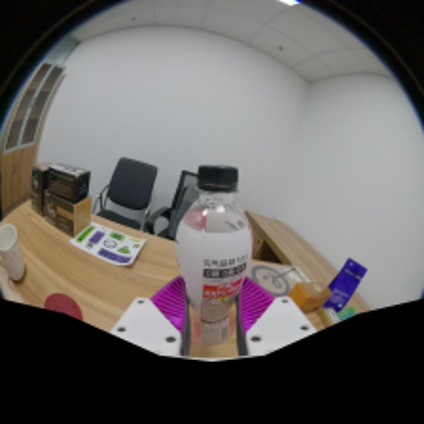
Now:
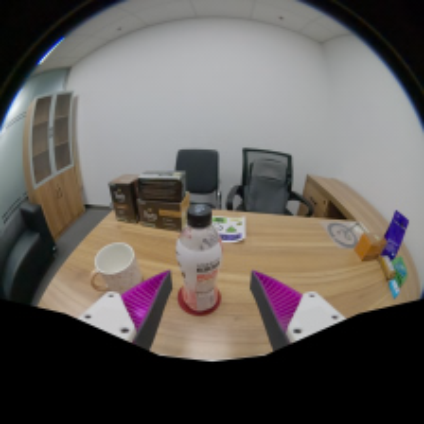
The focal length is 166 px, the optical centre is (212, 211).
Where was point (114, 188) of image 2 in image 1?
[34, 173]
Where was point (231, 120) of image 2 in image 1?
[182, 140]
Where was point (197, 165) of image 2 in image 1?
[133, 178]
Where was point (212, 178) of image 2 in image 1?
[145, 195]
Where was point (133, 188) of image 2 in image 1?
[46, 177]
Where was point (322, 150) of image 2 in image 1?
[269, 189]
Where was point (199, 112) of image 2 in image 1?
[154, 124]
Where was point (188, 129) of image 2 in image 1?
[137, 139]
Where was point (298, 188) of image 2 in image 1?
hidden
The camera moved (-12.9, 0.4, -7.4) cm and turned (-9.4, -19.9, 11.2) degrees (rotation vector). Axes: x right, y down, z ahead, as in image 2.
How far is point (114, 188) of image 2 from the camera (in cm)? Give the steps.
In image 1: (34, 173)
Lens distortion: too large to triangulate
Depth ≈ 46.7 cm
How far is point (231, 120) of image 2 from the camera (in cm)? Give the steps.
In image 1: (182, 140)
Lens distortion: too large to triangulate
Depth ≈ 140.4 cm
